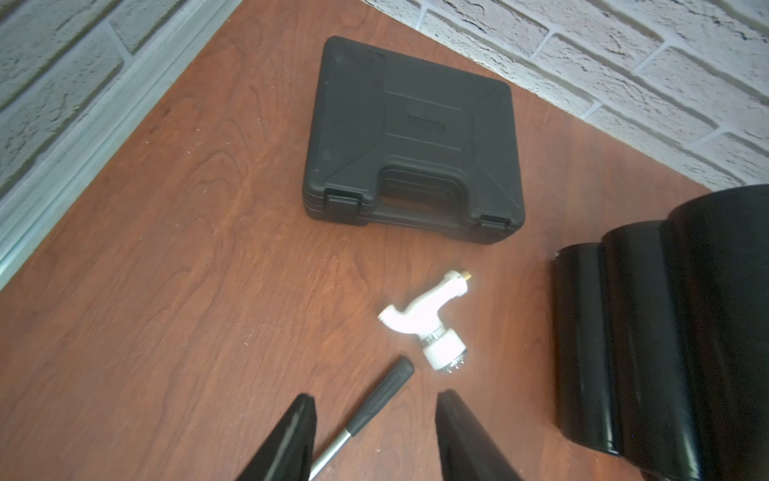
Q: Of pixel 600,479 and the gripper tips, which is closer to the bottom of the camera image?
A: pixel 600,479
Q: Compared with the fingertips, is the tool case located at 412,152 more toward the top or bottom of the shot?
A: top
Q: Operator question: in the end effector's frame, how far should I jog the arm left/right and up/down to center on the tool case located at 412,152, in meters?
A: right by 0.03 and up by 0.04
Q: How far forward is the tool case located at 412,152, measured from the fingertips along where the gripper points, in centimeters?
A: 22
